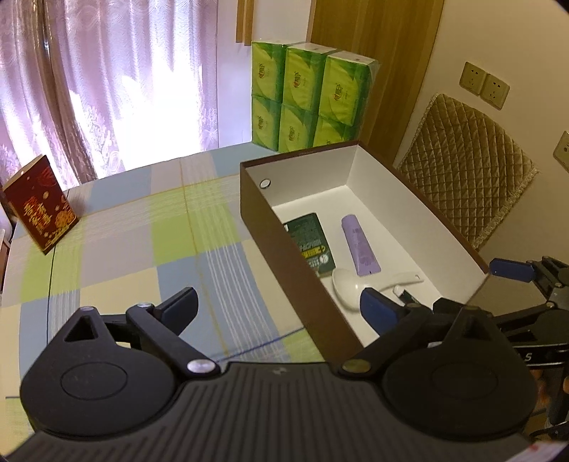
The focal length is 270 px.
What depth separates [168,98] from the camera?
3.422 feet

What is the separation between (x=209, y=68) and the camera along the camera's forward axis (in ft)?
3.408

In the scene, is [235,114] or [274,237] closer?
[274,237]

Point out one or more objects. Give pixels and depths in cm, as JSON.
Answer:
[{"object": "purple tube", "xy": [360, 247], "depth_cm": 40.4}, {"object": "green packet", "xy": [313, 245], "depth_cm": 38.2}, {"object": "box", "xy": [281, 242], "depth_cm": 31.0}, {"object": "white spoon", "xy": [350, 284], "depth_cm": 35.6}]

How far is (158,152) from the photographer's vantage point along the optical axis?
1231 mm

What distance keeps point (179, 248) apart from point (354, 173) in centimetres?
33.9

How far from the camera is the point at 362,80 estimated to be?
0.383 m

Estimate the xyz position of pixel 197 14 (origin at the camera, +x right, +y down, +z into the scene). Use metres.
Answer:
(-0.323, -0.839, 0.755)

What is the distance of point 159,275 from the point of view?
1.160 feet

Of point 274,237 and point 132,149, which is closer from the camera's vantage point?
point 274,237

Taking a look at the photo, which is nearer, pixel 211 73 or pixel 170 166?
pixel 170 166

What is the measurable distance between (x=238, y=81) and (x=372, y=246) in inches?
33.09

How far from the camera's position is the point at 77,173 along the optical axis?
0.992 metres

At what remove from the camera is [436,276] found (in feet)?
1.241

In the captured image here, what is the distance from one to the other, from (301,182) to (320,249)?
0.445ft

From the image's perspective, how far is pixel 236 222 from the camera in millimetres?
437

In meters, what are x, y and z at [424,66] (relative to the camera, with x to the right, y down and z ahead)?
(0.453, -0.505, 0.628)

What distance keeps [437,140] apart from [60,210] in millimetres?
945
